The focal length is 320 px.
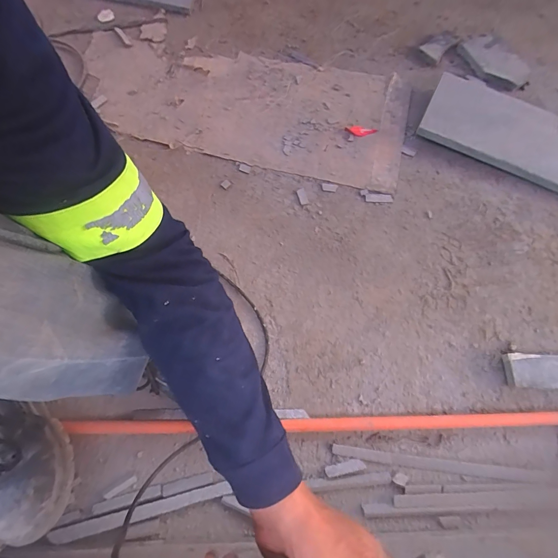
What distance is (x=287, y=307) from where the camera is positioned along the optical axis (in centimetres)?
61.1

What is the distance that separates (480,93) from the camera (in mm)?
750

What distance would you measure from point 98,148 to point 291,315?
445 millimetres

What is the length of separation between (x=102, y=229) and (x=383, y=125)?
2.377ft

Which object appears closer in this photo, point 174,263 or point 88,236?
point 88,236

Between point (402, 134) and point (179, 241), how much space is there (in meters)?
0.68

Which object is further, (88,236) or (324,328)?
(324,328)

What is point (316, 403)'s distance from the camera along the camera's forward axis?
55.6 centimetres

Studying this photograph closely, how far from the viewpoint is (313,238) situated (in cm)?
65.9

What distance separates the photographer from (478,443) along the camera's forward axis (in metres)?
0.53

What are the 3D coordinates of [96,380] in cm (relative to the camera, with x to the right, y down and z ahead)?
(-17.0, 9.4, 29.8)

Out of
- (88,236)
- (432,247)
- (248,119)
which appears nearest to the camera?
(88,236)

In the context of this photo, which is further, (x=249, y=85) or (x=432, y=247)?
(x=249, y=85)

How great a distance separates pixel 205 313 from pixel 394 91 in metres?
0.82

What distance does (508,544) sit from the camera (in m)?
0.45

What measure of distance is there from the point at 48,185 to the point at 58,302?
0.08m

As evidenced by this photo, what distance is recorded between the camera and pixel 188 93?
0.82 meters

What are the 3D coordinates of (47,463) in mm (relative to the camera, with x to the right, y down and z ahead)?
(-324, 258, 449)

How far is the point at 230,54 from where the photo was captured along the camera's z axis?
84.9cm

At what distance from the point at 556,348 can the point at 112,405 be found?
80.3cm

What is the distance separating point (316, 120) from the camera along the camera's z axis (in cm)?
76.0

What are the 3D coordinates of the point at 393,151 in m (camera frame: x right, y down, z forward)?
(0.264, -0.293, 0.737)

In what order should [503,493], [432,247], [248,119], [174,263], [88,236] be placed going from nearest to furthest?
[88,236] → [174,263] → [503,493] → [432,247] → [248,119]
